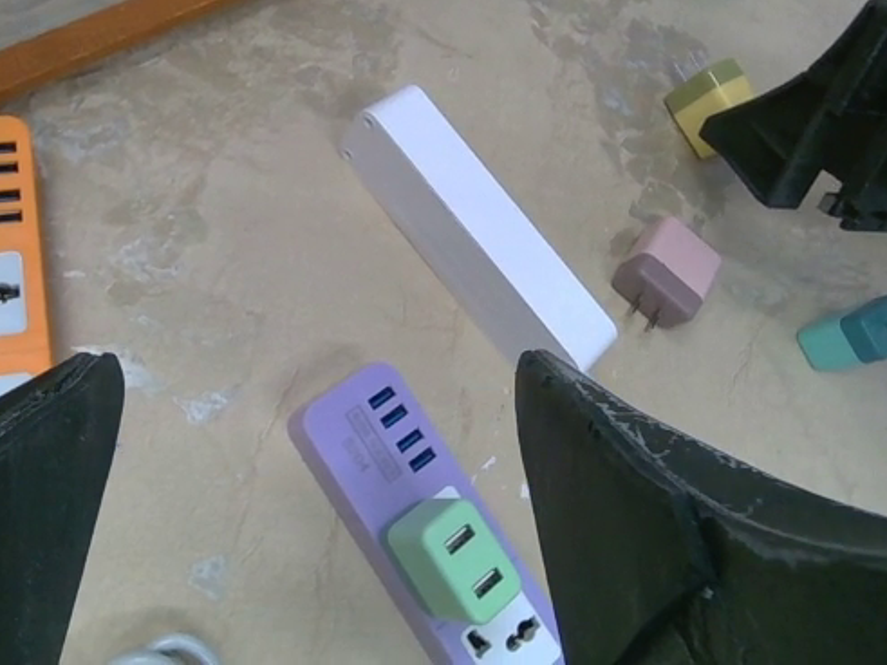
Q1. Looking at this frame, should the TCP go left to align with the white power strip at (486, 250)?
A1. No

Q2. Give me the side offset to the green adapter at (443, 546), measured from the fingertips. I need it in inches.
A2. Maybe 1.5 inches right.

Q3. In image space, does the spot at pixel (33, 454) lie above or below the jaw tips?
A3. The spot at pixel (33, 454) appears below the jaw tips in the picture.

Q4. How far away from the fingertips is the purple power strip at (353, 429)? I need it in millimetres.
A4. 187 millimetres away.

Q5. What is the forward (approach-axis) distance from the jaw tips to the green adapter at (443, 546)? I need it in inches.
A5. Around 0.9 inches forward.

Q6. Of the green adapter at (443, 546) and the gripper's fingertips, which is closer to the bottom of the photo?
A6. The green adapter at (443, 546) is closer to the bottom edge than the gripper's fingertips.

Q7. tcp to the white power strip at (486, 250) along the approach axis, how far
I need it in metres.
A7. It's 0.151 metres.

